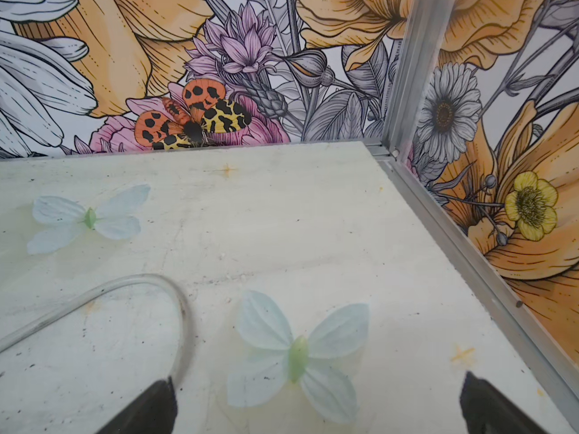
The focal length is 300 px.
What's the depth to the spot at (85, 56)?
37.8 centimeters
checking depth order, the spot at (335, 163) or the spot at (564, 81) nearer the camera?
the spot at (564, 81)
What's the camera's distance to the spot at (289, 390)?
20.1 centimeters
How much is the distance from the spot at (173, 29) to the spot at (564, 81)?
41.5 centimeters
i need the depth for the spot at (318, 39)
40.8 centimeters
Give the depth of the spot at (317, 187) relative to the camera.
36.8 centimeters
